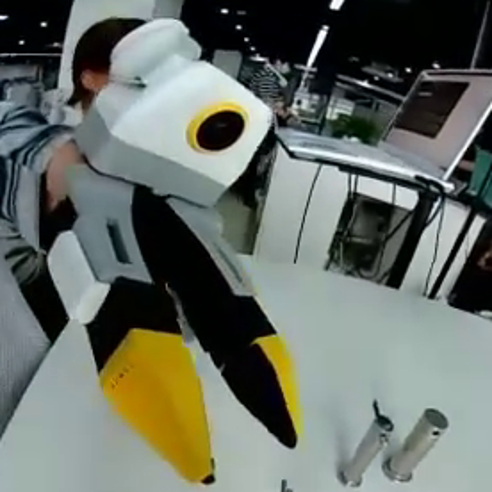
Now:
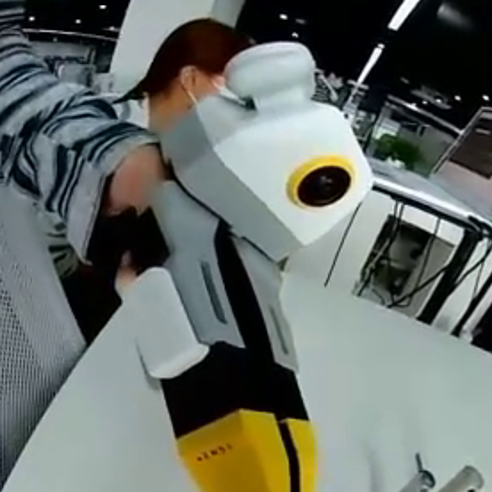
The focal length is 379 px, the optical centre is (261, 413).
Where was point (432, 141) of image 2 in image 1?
[386, 115]
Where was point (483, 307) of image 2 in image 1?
[456, 271]
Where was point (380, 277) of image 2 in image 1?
[349, 254]
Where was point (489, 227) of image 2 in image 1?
[436, 183]
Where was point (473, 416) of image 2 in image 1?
[442, 368]
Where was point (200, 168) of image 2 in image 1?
[105, 148]
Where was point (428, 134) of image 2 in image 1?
[383, 109]
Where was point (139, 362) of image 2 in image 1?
hidden
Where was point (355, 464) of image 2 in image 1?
[320, 424]
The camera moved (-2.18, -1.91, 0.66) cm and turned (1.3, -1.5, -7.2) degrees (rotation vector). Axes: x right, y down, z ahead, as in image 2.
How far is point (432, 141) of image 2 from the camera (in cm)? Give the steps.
In image 1: (386, 115)
Lens distortion: too large to triangulate
Estimated depth ≈ 334.3 cm
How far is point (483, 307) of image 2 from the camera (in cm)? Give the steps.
In image 1: (456, 271)
Lens distortion: too large to triangulate
Estimated depth ≈ 188.8 cm
